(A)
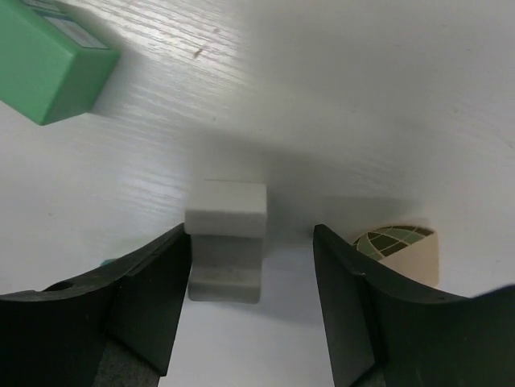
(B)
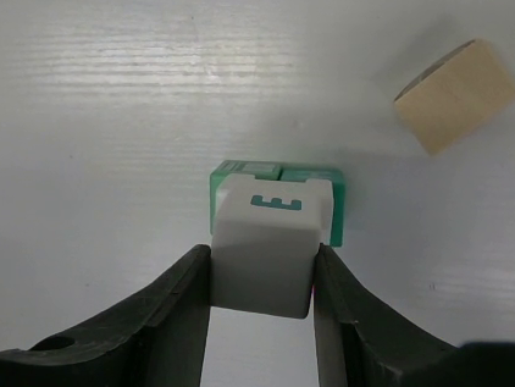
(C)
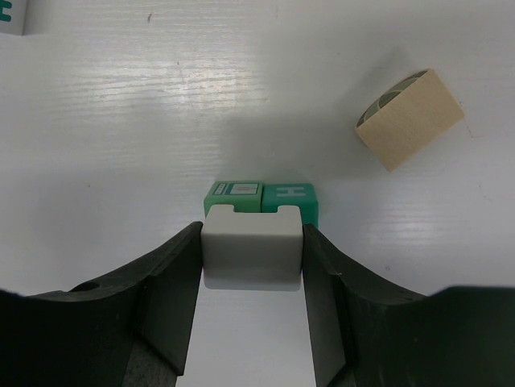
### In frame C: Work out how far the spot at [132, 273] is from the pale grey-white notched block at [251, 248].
2.2 in

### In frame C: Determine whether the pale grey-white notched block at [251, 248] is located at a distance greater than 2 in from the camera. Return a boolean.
true

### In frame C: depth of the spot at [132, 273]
3.4 in

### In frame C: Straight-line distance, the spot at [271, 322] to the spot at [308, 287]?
4.7 in

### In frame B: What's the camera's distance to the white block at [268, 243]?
5.3 in

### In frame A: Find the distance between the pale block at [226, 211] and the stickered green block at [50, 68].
2.8 in

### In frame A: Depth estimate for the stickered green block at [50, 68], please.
3.7 in

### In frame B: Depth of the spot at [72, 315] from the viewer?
10.7 in

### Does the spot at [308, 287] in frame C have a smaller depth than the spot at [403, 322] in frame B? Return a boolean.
false

